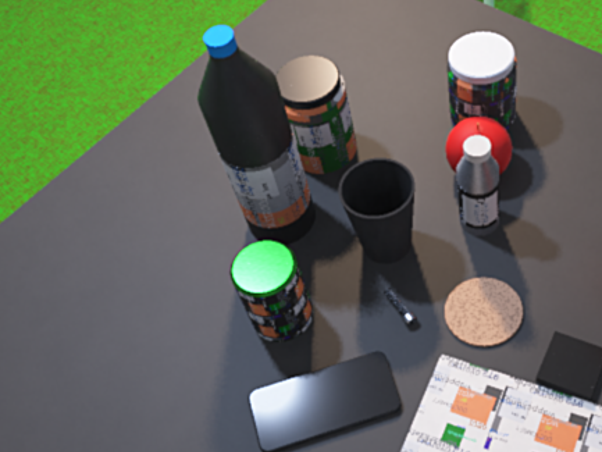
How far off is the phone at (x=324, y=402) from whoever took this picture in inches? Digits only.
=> 37.6
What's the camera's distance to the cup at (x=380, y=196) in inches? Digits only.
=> 41.4
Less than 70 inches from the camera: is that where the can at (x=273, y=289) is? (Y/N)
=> Y
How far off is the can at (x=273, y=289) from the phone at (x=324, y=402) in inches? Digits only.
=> 5.5
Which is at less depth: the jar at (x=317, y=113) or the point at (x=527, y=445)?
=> point at (x=527, y=445)
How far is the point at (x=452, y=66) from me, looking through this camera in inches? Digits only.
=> 42.3
